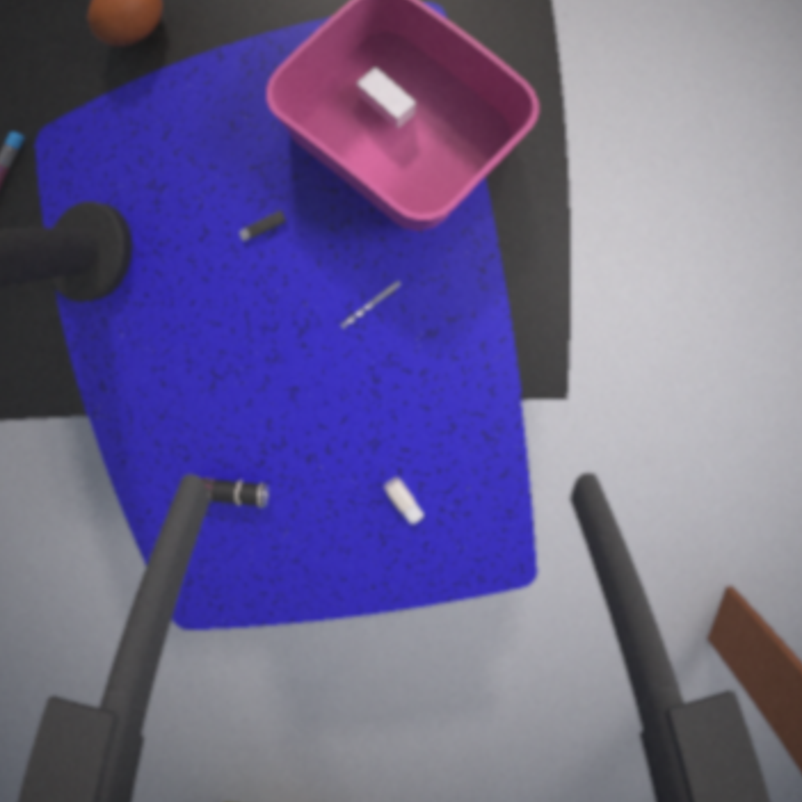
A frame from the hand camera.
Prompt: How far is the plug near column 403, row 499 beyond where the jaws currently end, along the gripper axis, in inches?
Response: 7.5in

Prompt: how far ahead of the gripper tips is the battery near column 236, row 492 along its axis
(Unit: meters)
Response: 0.189m

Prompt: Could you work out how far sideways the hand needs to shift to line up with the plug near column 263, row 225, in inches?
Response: Left by 3.9in

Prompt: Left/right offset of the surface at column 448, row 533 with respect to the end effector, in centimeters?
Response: Right by 5.1cm

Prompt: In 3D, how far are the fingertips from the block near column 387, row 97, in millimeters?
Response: 305mm

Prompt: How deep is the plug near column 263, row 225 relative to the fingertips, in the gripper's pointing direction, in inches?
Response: 10.9in

